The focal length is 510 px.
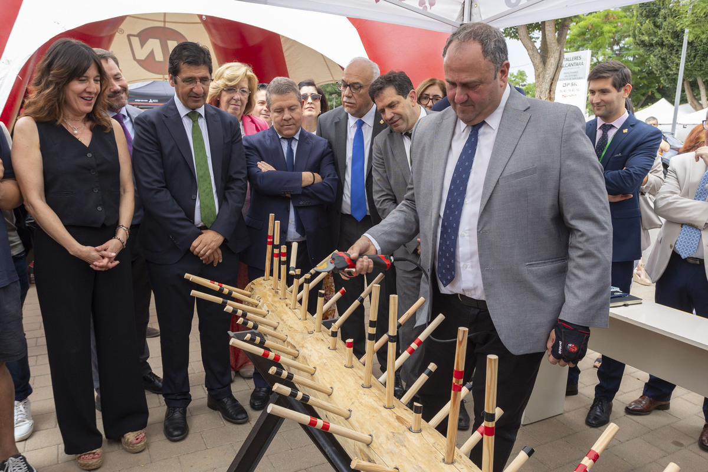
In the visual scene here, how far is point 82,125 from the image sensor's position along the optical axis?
8.88ft

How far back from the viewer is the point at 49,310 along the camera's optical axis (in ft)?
8.61

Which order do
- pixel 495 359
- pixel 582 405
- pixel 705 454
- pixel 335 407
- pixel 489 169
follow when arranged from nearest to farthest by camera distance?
pixel 495 359 < pixel 335 407 < pixel 489 169 < pixel 705 454 < pixel 582 405

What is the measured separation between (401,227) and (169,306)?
1603mm

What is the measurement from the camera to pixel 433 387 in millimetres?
2371

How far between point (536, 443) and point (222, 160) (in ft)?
8.62

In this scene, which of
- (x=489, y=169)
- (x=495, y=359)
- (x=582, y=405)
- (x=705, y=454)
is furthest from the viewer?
(x=582, y=405)

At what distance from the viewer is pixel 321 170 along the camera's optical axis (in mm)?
3646

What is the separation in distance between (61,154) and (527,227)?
7.40ft

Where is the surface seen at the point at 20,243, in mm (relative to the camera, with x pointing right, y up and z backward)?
(-1854, -44, -2838)

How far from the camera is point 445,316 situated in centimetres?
233

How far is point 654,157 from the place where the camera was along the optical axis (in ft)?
10.8

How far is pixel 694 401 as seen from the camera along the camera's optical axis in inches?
147

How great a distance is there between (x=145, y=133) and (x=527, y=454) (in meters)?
2.65

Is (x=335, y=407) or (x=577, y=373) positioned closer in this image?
(x=335, y=407)

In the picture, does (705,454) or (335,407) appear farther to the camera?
(705,454)

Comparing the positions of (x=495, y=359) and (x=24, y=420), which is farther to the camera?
(x=24, y=420)

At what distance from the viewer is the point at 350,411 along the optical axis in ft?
5.42

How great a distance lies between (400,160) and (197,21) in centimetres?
545

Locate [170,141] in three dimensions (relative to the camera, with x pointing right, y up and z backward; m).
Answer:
(-1.09, 0.56, -3.03)

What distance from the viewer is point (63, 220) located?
2600 millimetres

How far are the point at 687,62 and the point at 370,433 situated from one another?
27663 mm

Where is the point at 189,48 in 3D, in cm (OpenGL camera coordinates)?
(-96, 109, -297)
